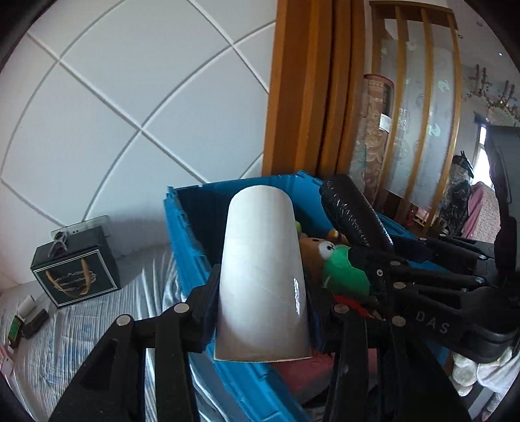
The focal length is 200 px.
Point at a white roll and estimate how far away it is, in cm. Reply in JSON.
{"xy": [262, 302], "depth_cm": 6.7}
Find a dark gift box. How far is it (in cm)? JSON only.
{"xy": [91, 273], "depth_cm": 39.2}
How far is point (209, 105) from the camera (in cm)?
55.4
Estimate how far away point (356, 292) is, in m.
0.281
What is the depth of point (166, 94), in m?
0.461
